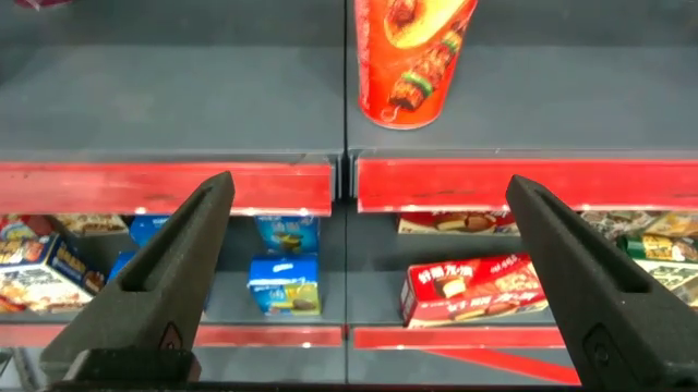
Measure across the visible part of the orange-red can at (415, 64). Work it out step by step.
True span ≈ 6.7 cm
Endpoints: (359, 64), (455, 64)
Span in the image = 455 − 359 = 96 px
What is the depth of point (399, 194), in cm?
27.6
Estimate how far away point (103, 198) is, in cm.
26.9
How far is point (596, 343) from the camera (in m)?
0.08
